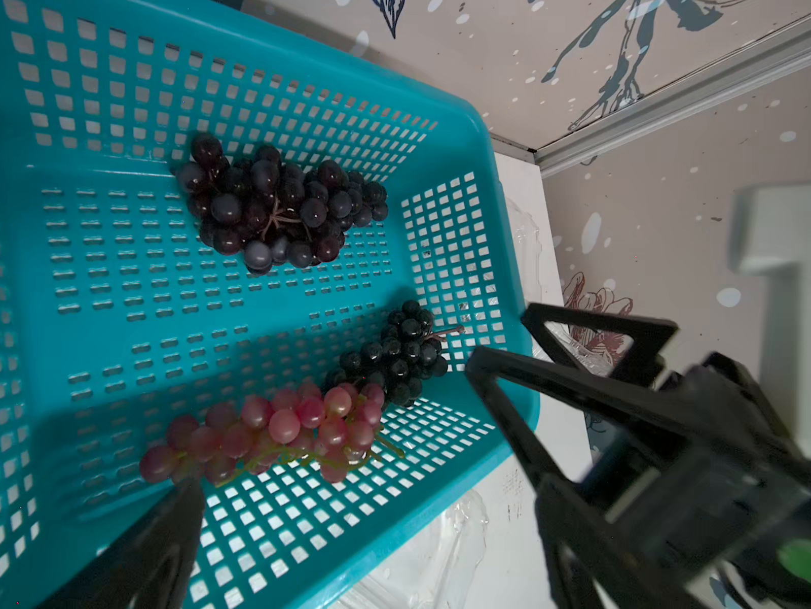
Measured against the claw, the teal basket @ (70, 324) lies left.
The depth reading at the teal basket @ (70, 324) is 19.0 centimeters.
